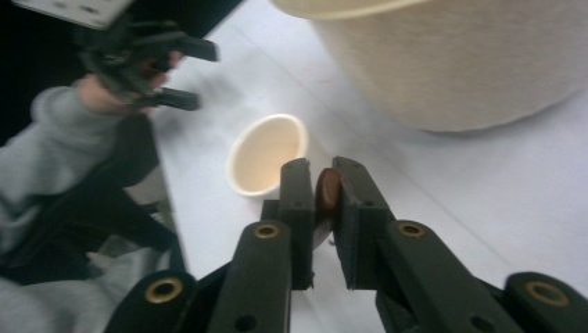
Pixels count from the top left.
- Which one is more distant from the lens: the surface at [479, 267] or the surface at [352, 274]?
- The surface at [479, 267] is more distant.
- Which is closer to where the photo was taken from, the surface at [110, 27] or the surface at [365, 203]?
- Looks like the surface at [365, 203].
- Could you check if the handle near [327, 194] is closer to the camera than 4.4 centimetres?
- no
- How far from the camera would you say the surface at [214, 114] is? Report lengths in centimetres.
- It's roughly 39.1 centimetres from the lens.
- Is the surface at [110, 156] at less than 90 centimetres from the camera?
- yes
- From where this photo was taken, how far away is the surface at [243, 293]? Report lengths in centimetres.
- Somewhere near 5.3 centimetres.
